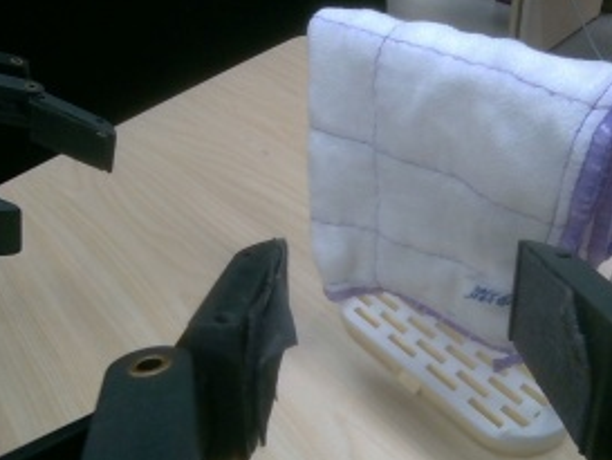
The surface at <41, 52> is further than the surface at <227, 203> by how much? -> 536 millimetres
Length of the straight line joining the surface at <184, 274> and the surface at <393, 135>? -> 252 millimetres
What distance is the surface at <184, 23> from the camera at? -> 1183 millimetres
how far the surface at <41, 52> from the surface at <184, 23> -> 331 millimetres
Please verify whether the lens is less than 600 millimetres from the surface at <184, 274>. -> yes
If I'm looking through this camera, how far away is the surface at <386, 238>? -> 222 millimetres
